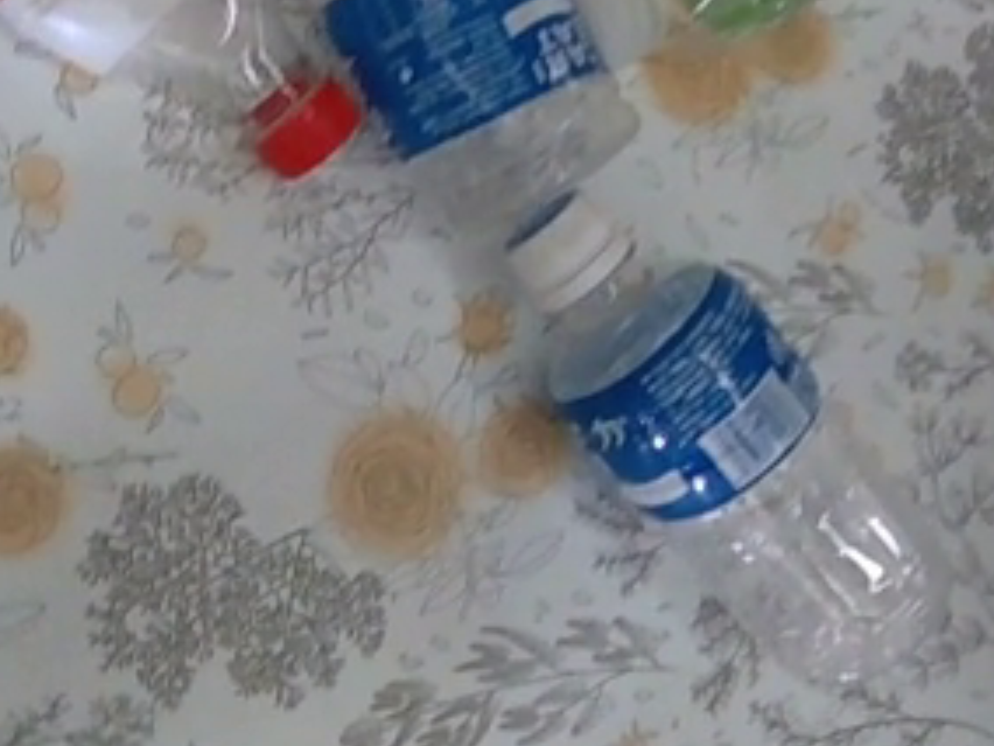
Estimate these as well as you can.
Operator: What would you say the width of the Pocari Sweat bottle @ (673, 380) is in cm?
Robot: Just about 6.2 centimeters.
